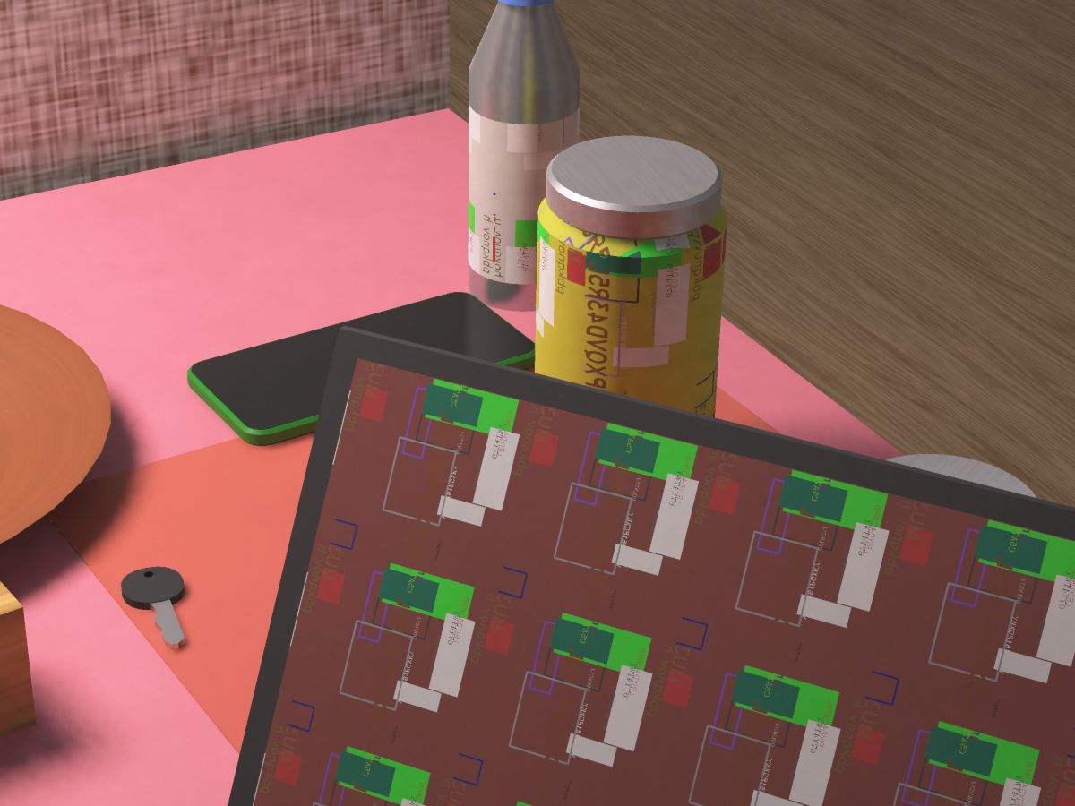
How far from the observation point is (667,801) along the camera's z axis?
72.3 cm

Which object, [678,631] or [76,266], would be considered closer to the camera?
[678,631]

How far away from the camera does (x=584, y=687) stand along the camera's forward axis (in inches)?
28.91

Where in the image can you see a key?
(158, 599)

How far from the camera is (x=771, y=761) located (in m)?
0.712

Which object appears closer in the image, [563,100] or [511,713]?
[511,713]

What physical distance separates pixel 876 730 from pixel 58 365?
49.8 centimetres

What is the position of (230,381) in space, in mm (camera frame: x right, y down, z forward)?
(-139, -10, 1084)

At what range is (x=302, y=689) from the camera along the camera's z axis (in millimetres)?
769

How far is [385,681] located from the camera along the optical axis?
29.86 inches

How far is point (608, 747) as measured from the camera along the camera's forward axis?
2.397 ft

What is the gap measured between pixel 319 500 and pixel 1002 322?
6.091 ft

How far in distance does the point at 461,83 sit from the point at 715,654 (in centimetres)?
240.7

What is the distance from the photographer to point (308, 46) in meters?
1.338

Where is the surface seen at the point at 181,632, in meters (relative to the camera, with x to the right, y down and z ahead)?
(-0.138, 0.089, 0.925)

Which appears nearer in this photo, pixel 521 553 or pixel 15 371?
pixel 521 553

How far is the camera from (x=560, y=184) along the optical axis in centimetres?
94.5
